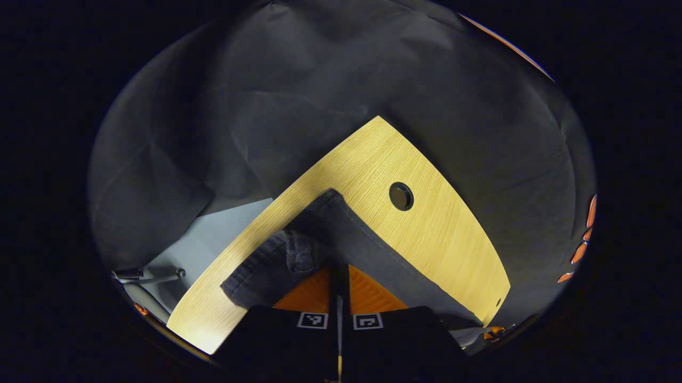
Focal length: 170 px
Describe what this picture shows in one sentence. A wide-angle view from a gripper shows a light wooden tabletop with dark fabric lying on it, surrounded by dark grey material.
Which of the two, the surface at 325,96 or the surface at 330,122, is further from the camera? surface at 330,122
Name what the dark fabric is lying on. The light wooden tabletop.
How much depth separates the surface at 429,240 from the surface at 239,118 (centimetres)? 12.8
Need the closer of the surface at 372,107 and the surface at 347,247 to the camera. surface at 347,247
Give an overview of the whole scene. A fisheye camera looks down at a pale wooden surface with a round dark hole or disc in it and dark cloth spread over part of it. Orange gripper fingers and two black-and-white square markers are visible at the bottom. Dark grey material fills most of the background, and the corners of the image are black.
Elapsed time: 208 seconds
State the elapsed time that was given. The elapsed time is 208 seconds.
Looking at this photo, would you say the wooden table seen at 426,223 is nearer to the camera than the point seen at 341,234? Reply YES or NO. NO
